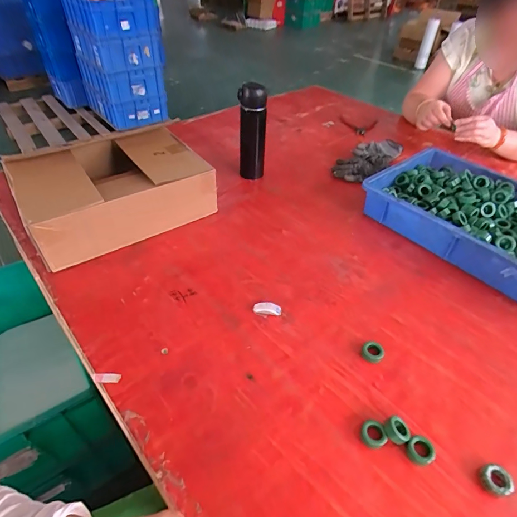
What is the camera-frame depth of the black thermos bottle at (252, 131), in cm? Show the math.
Edges: (252, 81), (252, 179)
Real span parallel to the image plane ≈ 23.7 cm
Span in pixels = 179 - 81 = 98 px
Focal length ≈ 350 px
Depth = focal length · real span / span in pixels = 350 · 23.7 / 98 = 84.6 cm
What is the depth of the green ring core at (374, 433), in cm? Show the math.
Edges: (372, 419), (372, 448)
Real span parallel to the image plane ≈ 3.6 cm
Span in pixels = 448 - 419 = 29 px
Depth = focal length · real span / span in pixels = 350 · 3.6 / 29 = 43.4 cm
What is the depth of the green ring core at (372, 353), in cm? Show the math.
Edges: (360, 352), (384, 352)
Real span parallel to the image plane ≈ 3.5 cm
Span in pixels = 384 - 360 = 24 px
Depth = focal length · real span / span in pixels = 350 · 3.5 / 24 = 51.0 cm
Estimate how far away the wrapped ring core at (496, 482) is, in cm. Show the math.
Edges: (480, 480), (513, 480)
Real span parallel to the image plane ≈ 3.8 cm
Span in pixels = 513 - 480 = 33 px
Depth = focal length · real span / span in pixels = 350 · 3.8 / 33 = 40.3 cm
